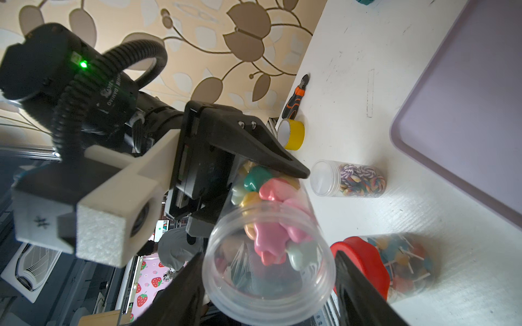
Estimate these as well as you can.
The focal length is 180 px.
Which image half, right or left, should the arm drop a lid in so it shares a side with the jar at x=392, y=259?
Right.
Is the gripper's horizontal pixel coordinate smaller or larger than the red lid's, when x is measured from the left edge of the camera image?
Smaller.
